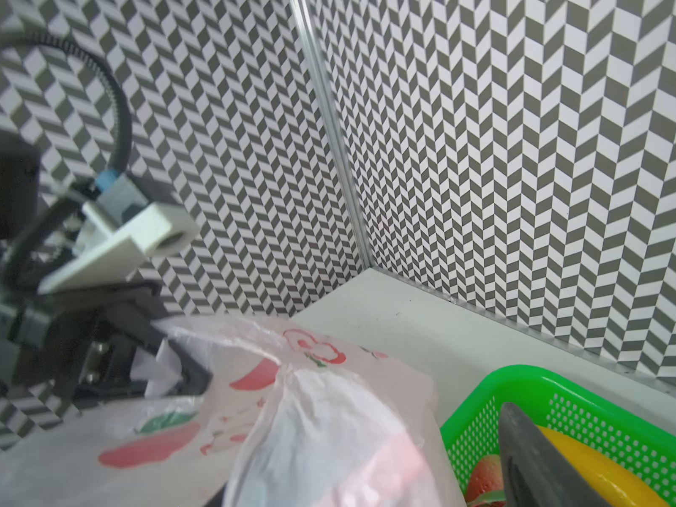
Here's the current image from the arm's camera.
From the look of it, the surface at <250, 216> is 745 mm from the camera.
From the look of it, the surface at <452, 162> is 515 mm from the camera.
From the look of it, the surface at <188, 64> is 626 mm from the camera.
From the look of it, the surface at <542, 124> is 363 mm from the camera.
